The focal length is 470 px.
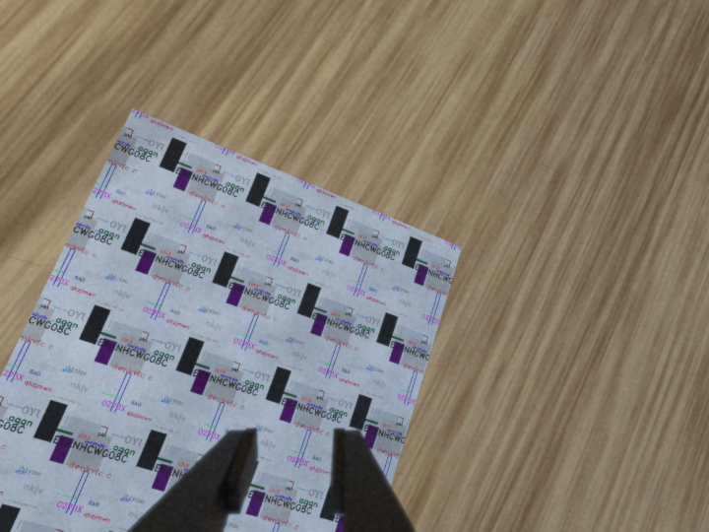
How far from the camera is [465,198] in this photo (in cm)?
30.3

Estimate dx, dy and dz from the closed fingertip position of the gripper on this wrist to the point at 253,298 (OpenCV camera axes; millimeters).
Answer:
(-45, -16, 171)

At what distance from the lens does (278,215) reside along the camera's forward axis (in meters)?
0.271

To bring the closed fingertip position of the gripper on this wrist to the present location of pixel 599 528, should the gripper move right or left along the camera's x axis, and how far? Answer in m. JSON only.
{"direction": "right", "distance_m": 0.167}

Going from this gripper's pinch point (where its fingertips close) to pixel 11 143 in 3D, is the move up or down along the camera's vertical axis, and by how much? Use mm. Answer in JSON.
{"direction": "up", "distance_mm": 98}

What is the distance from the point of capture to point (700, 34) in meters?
0.376

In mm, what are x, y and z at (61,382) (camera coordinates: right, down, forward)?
(-147, 58, 233)

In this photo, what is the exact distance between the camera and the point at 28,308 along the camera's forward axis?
0.234 m

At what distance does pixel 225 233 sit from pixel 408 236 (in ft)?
0.358

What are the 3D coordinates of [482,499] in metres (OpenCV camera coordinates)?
(0.076, 0.140, 0.279)

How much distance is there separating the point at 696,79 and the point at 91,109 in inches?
17.10

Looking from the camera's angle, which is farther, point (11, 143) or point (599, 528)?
point (599, 528)

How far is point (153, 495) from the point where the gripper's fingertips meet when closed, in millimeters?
191

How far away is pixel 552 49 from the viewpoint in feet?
1.106

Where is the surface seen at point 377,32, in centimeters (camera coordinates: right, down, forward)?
(1.5, -15.2, 30.4)

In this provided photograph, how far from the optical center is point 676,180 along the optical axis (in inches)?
13.76

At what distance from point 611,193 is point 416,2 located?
0.191m

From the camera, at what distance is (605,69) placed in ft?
1.137

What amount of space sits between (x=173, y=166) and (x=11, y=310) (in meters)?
0.109

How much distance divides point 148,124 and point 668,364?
371mm

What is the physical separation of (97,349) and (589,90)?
0.363 metres

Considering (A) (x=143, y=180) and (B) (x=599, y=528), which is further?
(B) (x=599, y=528)

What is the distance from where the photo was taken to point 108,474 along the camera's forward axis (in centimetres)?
23.3

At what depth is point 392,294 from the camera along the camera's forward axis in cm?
28.2

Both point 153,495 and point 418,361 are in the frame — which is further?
point 418,361
